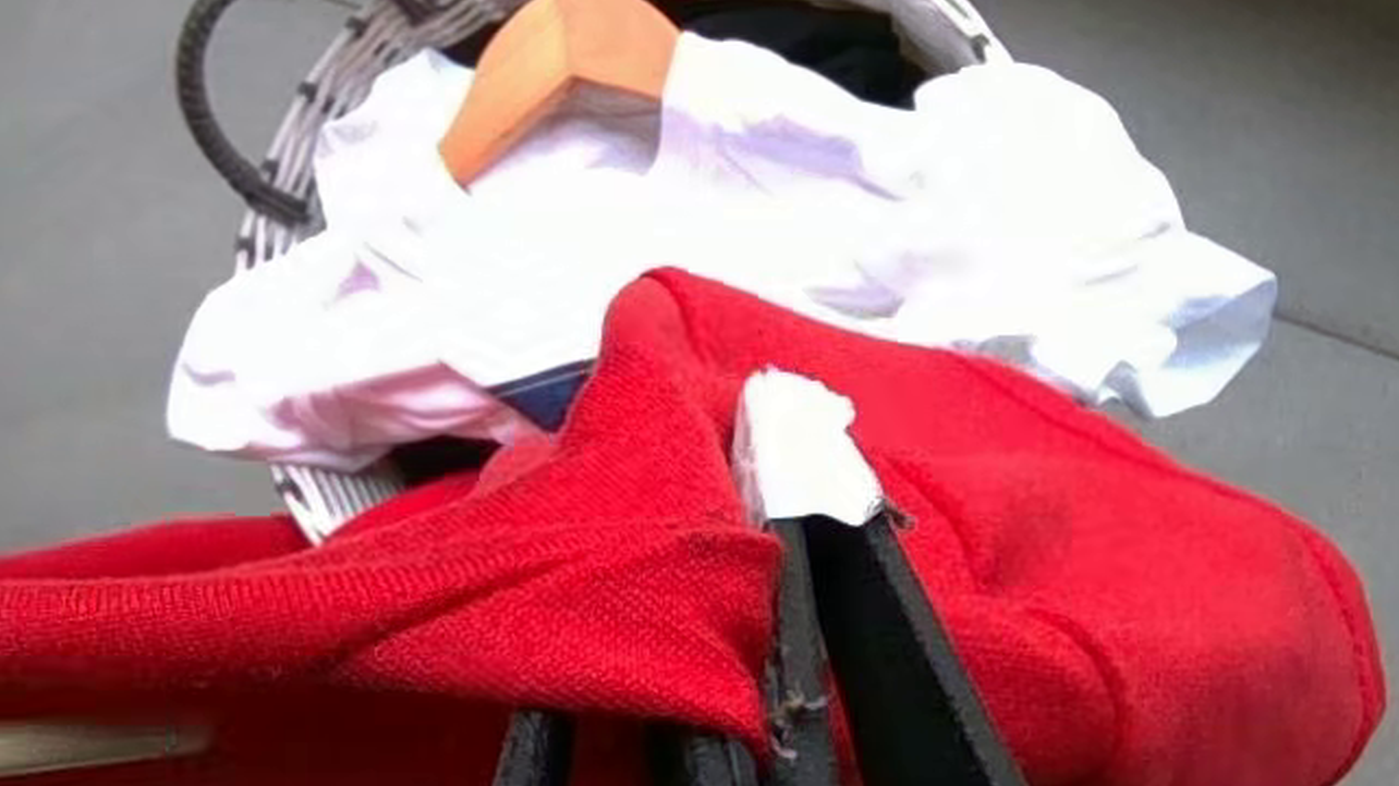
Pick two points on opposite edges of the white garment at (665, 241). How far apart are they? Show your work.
True span ≈ 40.7 cm
Opposite edges: (254, 268), (1176, 208)
Span in the image = √((1176 − 254)² + (268 − 208)²) = 924 px
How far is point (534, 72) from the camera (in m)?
0.63
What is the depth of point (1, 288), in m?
1.13
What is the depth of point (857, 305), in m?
0.56
